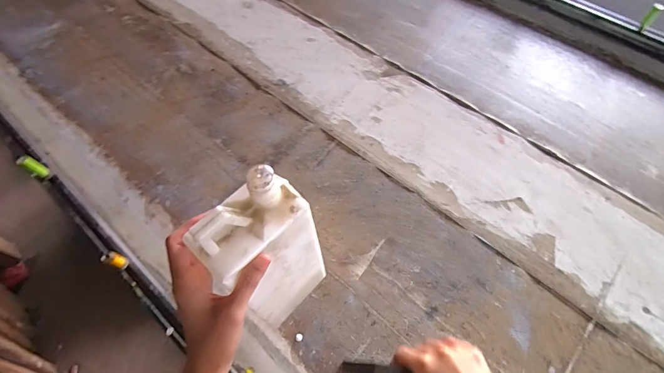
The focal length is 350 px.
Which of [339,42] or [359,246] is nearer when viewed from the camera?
[359,246]

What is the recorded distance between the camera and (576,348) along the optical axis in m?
0.447

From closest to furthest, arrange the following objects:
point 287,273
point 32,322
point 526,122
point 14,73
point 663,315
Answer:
point 287,273
point 663,315
point 526,122
point 14,73
point 32,322

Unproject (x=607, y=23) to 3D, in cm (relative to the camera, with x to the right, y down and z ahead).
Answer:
(57.9, -34.3, 73.3)

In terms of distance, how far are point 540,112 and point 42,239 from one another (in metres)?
1.663

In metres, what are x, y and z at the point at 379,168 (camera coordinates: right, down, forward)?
(0.079, -0.031, 0.584)

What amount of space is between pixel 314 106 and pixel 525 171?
38.1cm

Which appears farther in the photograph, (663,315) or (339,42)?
(339,42)

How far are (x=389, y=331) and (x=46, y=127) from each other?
67.2cm

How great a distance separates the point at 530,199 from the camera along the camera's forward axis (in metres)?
0.551

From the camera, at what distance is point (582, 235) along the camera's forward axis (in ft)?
1.704

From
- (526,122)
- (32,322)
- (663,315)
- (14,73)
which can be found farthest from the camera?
(32,322)

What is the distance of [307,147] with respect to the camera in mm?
606

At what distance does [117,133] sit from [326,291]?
0.454 meters

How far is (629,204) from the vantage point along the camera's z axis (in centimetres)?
54.5

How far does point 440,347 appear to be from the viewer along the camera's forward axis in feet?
1.086

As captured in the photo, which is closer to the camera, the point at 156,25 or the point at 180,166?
the point at 180,166

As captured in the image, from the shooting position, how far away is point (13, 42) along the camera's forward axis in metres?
0.742

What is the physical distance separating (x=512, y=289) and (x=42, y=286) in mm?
1502

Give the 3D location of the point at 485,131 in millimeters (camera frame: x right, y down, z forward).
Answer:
(271, -98, 615)

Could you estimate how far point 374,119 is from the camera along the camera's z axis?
634 mm

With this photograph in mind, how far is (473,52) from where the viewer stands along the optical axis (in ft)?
2.341

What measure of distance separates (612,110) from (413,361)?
610 millimetres
